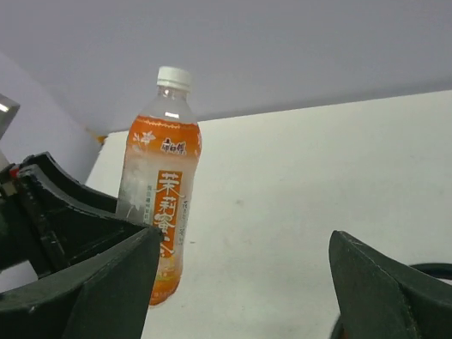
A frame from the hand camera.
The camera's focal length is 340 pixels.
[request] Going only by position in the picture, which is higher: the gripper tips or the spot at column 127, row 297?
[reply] the gripper tips
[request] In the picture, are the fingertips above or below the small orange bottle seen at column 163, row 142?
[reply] below
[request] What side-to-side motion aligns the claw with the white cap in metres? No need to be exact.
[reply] 0.06 m to the left
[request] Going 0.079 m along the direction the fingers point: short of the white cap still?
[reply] yes
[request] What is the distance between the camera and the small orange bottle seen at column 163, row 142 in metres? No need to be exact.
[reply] approximately 0.28 m
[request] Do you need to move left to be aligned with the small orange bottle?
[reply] yes
